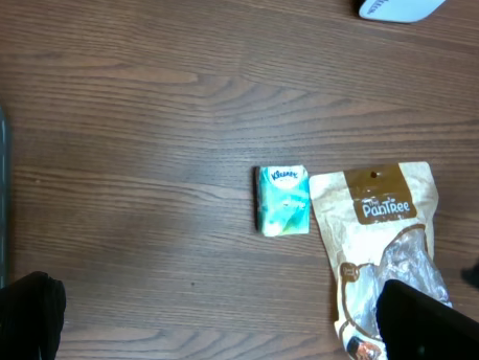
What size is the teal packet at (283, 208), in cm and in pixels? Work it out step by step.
Actual size ≈ 7.2 cm
Opposite edges: (282, 167), (284, 235)
Size in pixels = √((284 - 282)² + (235 - 167)²) = 68 px
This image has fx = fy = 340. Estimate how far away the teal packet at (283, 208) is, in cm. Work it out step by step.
Depth = focal length · actual size / size in pixels = 340 · 7.2 / 68 = 36.0 cm
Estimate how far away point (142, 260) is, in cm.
36.9
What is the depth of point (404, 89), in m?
0.418
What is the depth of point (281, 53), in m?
0.397
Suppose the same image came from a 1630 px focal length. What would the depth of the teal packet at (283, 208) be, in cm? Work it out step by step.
Depth = focal length · actual size / size in pixels = 1630 · 7.2 / 68 = 172.6 cm
